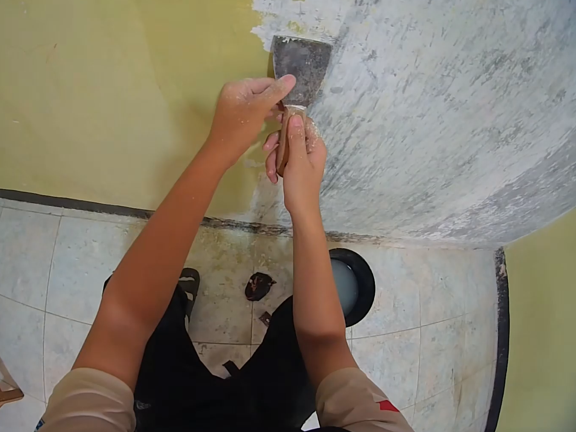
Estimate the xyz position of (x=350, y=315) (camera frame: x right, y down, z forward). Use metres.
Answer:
(0.203, 0.308, 0.757)

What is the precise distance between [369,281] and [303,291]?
43.9 cm

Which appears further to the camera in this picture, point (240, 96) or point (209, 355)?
point (209, 355)

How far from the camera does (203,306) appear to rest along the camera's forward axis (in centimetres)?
81.9

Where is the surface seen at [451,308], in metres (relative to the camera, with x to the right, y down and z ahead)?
(0.863, 0.475, 1.100)

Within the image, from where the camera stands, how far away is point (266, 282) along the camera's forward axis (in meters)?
0.869

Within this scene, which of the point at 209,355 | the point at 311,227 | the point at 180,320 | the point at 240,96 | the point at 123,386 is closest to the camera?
the point at 123,386

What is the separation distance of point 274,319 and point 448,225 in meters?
0.765

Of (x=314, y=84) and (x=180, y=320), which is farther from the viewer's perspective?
(x=180, y=320)

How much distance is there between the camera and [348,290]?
30.91 inches

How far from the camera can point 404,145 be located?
47.9 cm

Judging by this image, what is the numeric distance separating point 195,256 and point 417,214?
0.775 meters

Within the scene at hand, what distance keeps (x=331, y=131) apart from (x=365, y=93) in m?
0.104

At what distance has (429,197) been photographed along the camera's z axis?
2.256 feet

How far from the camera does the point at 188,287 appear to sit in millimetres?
771

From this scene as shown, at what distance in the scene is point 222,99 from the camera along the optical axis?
288 millimetres

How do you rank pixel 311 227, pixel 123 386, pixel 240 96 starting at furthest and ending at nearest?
pixel 311 227
pixel 240 96
pixel 123 386

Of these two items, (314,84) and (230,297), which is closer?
(314,84)

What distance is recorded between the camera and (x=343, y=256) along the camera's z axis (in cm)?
79.7

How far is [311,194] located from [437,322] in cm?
114.4

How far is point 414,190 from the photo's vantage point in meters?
0.651

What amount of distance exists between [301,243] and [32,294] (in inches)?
41.24

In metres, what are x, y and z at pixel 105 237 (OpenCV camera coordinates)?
(-0.655, 0.087, 0.778)
